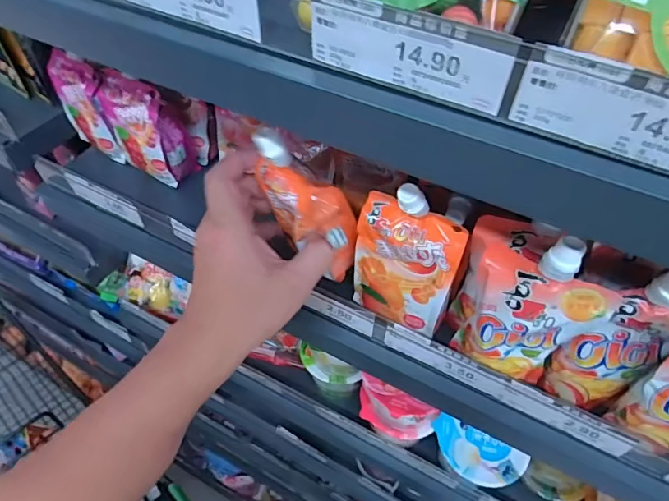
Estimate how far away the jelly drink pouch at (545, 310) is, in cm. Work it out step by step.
Edges: (575, 238), (507, 376)
Physical span ≈ 10.9 cm
Apparent span = sqrt((575 - 507)^2 + (376 - 238)^2) = 154 px
Focal length ≈ 480 px
Depth = focal length * physical span / apparent span = 480 * 10.9 / 154 = 34.0 cm
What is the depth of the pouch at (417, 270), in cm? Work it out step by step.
Edges: (418, 187), (364, 308)
Physical span ≈ 10.5 cm
Apparent span = sqrt((418 - 364)^2 + (308 - 187)^2) = 133 px
Depth = focal length * physical span / apparent span = 480 * 10.5 / 133 = 37.9 cm
